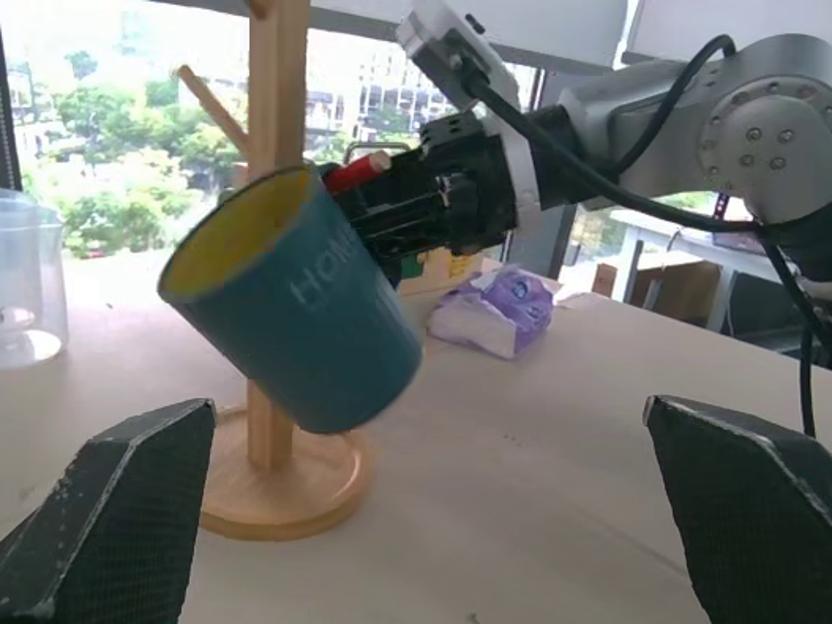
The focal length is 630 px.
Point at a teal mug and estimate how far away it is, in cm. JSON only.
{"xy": [272, 277], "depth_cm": 21.7}
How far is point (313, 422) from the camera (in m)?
0.28
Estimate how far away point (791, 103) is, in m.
0.25
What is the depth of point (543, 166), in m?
0.28
